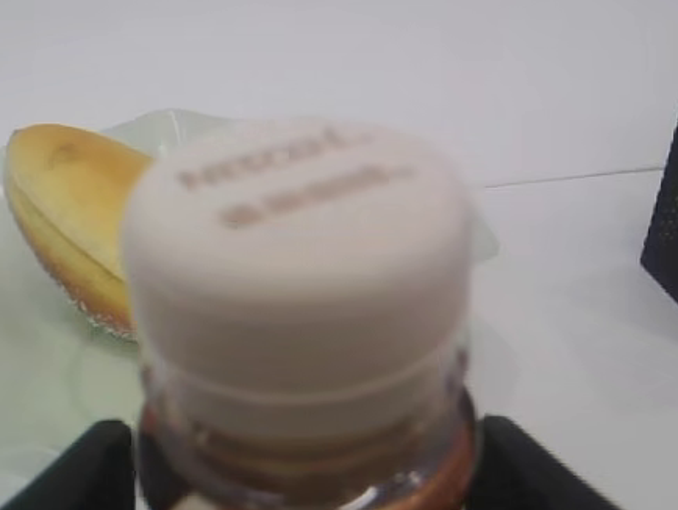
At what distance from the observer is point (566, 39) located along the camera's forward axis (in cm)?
59.4

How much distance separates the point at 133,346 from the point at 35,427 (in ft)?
0.19

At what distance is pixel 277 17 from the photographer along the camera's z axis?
2.164 feet

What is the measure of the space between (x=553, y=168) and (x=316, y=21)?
297 mm

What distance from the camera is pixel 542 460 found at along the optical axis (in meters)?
0.10

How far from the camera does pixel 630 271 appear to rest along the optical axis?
0.35 metres

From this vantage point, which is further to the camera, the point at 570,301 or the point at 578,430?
the point at 570,301

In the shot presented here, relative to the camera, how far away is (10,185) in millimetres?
292

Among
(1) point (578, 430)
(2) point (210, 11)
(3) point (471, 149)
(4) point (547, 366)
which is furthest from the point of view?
(2) point (210, 11)

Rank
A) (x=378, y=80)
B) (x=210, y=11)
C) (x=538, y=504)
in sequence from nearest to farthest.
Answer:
(x=538, y=504) → (x=378, y=80) → (x=210, y=11)

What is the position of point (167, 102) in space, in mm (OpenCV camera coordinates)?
(-115, -103, 514)

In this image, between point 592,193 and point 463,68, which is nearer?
point 592,193

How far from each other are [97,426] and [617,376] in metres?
0.23

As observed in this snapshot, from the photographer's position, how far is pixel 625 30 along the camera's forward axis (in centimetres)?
60.6

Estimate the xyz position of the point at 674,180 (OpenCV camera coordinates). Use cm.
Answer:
(13.1, -2.9, 31.4)

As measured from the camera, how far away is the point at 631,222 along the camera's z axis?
38.3cm

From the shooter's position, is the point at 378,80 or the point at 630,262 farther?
the point at 378,80

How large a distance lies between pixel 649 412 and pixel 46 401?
0.701ft

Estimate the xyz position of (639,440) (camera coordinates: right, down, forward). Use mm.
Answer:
(101, 62, 267)

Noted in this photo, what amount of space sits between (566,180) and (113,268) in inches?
9.96

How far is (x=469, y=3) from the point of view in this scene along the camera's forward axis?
67.2 cm

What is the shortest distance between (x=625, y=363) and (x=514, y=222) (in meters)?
0.10

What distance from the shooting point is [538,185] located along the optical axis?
41.5 cm
